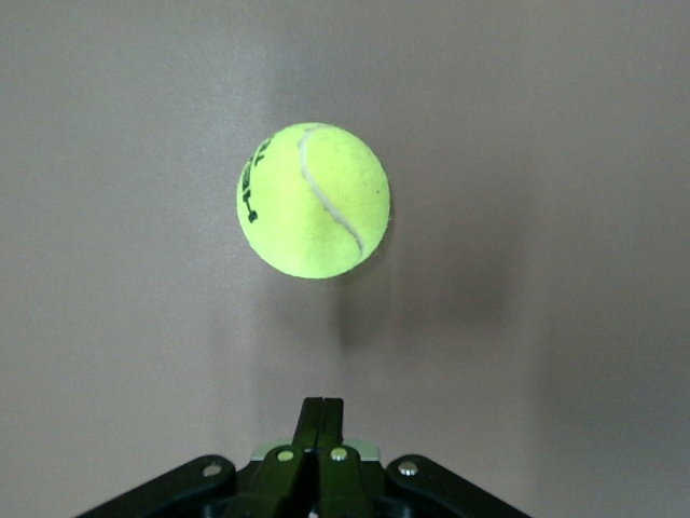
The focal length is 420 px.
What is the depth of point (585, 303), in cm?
22.7
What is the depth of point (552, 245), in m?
0.222
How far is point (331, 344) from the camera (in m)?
0.222
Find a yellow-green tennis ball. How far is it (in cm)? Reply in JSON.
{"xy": [313, 189], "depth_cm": 15.5}
